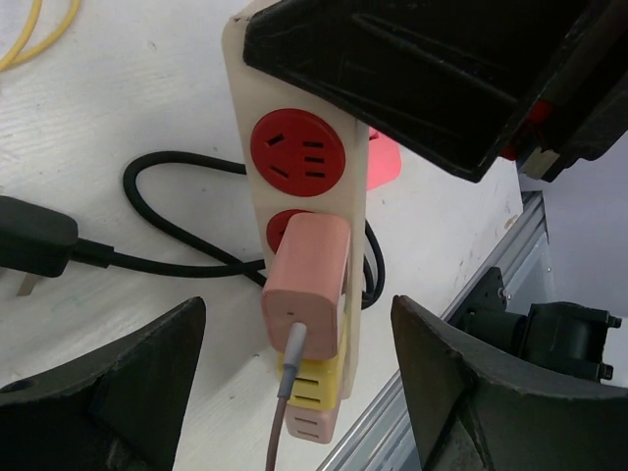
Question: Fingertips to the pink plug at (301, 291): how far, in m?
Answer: 0.025m

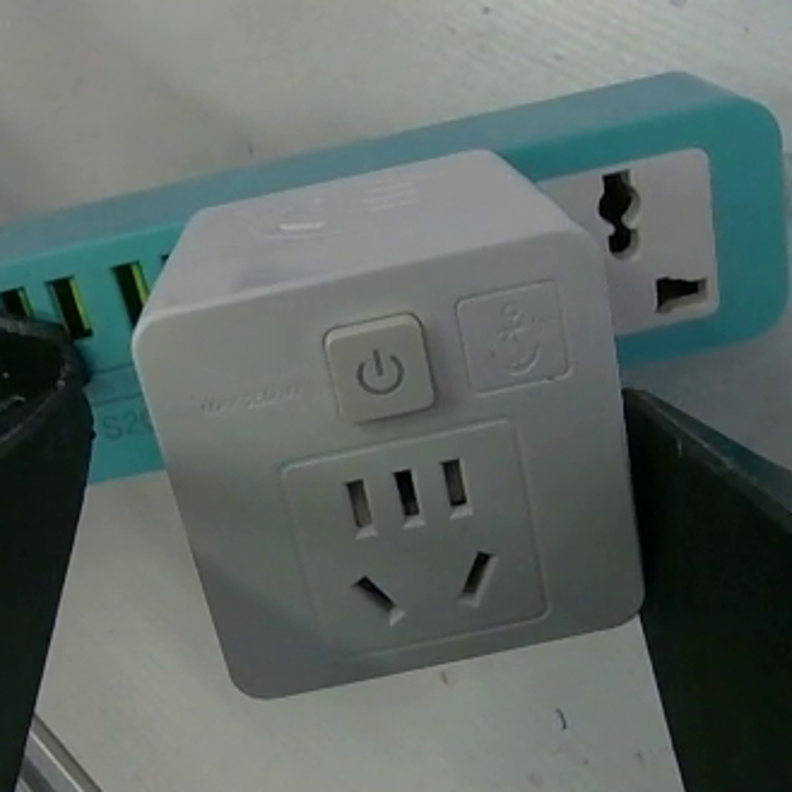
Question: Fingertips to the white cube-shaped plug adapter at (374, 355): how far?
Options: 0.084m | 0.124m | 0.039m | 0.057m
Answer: 0.039m

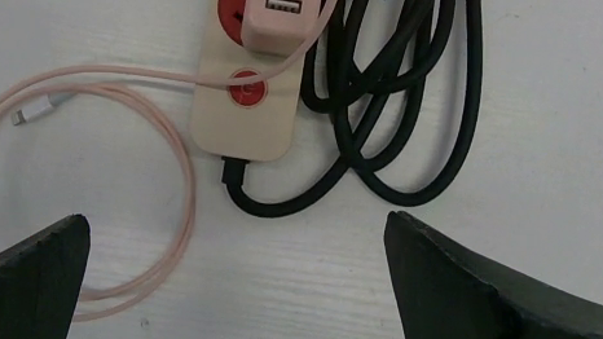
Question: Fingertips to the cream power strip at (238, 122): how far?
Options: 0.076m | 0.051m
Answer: 0.076m

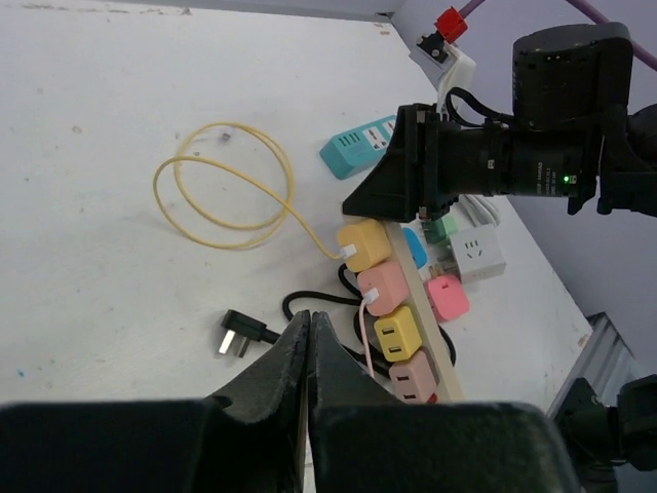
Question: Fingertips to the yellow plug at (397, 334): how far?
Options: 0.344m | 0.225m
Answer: 0.225m

